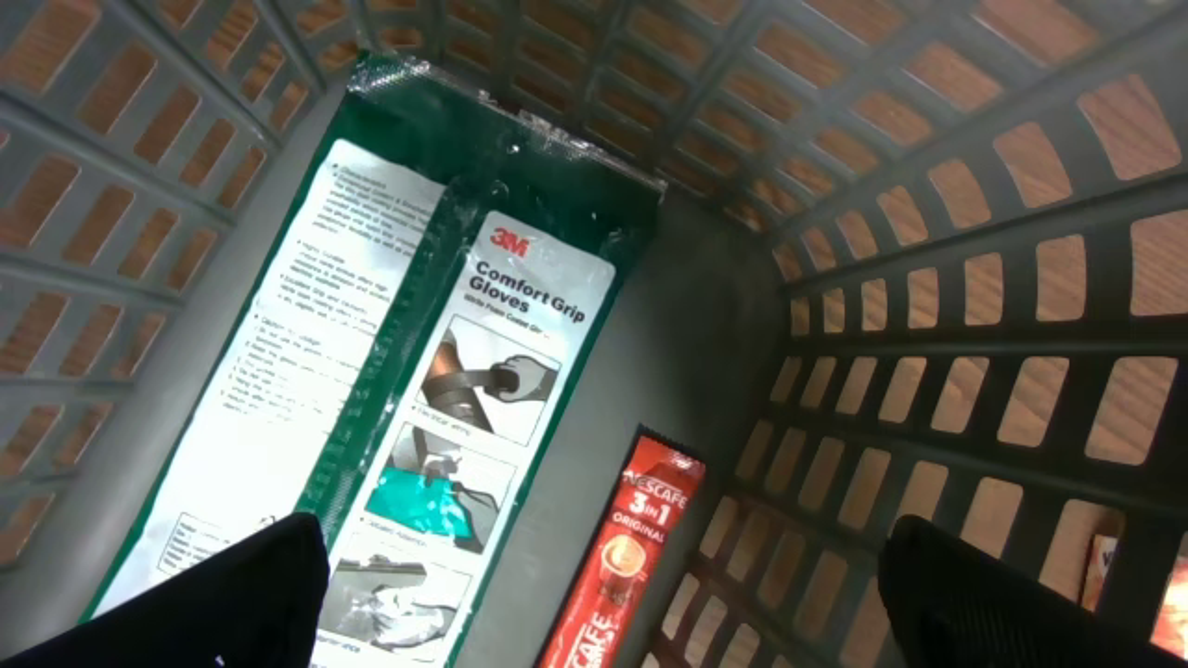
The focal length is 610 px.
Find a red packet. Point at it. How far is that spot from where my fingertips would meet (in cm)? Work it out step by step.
Where the fingertips would meet: pixel (592, 548), depth ~ 9.5 cm
Red packet: pixel (661, 475), depth ~ 27.2 cm
Ahead = object depth - fingertip depth = 27.2 - 9.5 = 17.7 cm
Right of the fingertips ~ 2.9 cm
Down from the fingertips ~ 3.0 cm
Straight-line distance = sqrt(ahead**2 + right**2 + down**2) = sqrt(17.7**2 + 2.9**2 + 3.0**2) = 18.2 cm
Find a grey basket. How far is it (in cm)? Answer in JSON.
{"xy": [897, 331], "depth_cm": 21.8}
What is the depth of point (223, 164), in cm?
22.7
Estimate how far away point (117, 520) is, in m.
0.229
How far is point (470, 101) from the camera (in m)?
0.261
